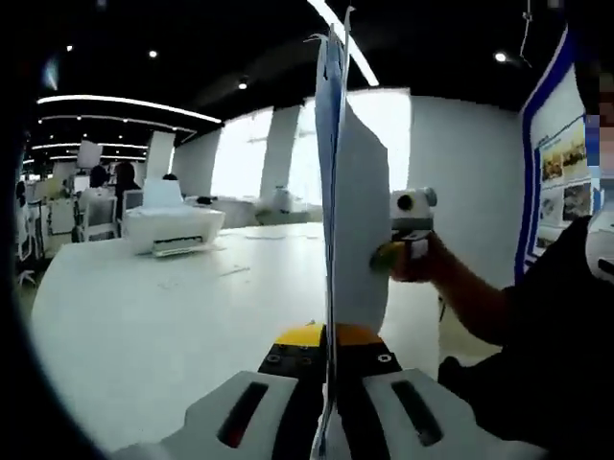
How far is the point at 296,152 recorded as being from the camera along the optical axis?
3072mm

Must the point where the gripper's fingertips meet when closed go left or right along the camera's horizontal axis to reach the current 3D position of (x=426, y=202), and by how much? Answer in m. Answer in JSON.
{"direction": "right", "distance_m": 0.161}

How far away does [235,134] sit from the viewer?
3.81m

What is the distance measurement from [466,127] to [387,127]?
110.9cm

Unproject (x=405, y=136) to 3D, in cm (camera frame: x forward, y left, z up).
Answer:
(227.4, -105.5, 121.9)

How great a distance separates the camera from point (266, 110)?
3.35 m

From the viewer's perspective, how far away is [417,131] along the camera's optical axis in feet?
7.17

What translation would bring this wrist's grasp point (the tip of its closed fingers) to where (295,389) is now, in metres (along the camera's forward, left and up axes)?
(-0.071, 0.007, -0.004)

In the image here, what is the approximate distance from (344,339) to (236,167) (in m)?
4.33

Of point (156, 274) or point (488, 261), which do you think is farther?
point (488, 261)

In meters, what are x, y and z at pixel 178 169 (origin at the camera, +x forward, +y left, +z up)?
(5.064, 4.673, 1.978)

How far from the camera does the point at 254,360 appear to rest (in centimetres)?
24.0

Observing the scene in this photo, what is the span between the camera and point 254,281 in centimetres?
52.7

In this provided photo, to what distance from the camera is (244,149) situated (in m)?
3.67

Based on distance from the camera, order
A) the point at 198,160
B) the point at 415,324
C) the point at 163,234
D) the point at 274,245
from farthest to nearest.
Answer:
1. the point at 198,160
2. the point at 274,245
3. the point at 163,234
4. the point at 415,324

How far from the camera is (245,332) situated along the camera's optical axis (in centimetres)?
30.4

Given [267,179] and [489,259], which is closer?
[489,259]

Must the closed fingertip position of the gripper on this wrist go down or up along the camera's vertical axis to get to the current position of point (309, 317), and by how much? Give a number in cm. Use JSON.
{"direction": "down", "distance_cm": 12.9}

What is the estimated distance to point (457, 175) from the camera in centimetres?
200.1

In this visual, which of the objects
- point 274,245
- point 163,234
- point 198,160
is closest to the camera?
point 163,234

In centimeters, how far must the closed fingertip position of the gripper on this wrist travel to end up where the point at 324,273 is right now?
55.1

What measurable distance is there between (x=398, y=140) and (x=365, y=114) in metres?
0.65

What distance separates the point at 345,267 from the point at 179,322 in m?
0.33

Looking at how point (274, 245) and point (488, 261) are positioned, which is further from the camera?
point (488, 261)

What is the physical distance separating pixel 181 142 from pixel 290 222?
5.61 meters

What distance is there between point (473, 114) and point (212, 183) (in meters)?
5.22

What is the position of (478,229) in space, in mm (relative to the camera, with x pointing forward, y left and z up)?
(1917, -1855, 12)
